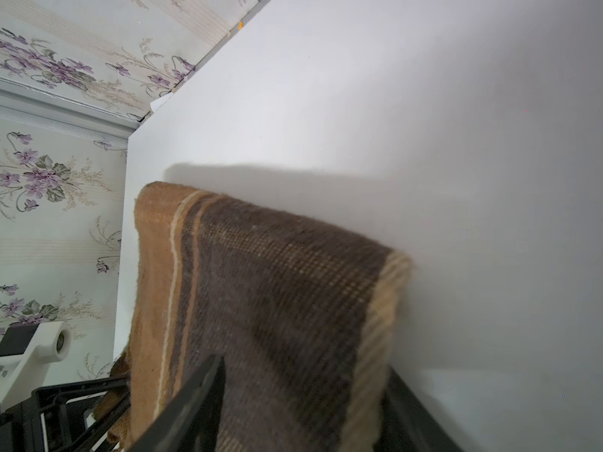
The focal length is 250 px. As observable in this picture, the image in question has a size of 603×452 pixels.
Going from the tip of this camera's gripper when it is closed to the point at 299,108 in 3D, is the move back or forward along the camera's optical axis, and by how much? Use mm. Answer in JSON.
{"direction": "forward", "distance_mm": 35}

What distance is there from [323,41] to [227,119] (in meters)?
0.09

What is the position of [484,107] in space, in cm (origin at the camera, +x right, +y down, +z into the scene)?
(5.3, -3.2, 7.7)

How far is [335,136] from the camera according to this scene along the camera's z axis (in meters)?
0.11

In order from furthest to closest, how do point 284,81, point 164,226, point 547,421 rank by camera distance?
point 164,226 → point 284,81 → point 547,421

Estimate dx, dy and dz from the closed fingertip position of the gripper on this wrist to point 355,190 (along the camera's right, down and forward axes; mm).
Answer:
(26, -64, 10)

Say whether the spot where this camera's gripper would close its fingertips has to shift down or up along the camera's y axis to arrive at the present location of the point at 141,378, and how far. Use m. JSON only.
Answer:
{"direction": "down", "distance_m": 0.064}

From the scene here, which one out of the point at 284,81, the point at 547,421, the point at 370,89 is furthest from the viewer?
the point at 284,81

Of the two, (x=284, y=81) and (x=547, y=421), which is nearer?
(x=547, y=421)

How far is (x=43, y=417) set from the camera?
0.606 ft

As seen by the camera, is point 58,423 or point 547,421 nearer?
point 547,421

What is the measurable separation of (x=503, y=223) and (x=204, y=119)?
0.692 ft

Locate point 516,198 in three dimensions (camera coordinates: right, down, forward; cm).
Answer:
(5.7, -0.7, 7.1)

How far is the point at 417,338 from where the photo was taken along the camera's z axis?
0.282ft

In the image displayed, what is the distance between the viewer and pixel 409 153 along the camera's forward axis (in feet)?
0.30

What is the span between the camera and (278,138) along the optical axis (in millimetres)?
141

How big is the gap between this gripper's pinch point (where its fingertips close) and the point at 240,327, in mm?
31

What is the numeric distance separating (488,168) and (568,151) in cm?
1.6

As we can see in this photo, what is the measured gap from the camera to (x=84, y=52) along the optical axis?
0.28 meters

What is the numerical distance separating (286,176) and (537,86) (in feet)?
0.31

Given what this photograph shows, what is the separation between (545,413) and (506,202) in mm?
49

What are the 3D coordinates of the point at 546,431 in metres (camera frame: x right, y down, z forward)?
(0.059, 0.047, 0.065)

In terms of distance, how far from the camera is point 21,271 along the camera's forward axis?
371 mm

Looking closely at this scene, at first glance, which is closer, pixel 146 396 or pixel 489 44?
pixel 489 44

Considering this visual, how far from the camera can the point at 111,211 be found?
0.45 m

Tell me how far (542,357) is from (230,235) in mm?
116

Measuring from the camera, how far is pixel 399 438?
0.209 feet
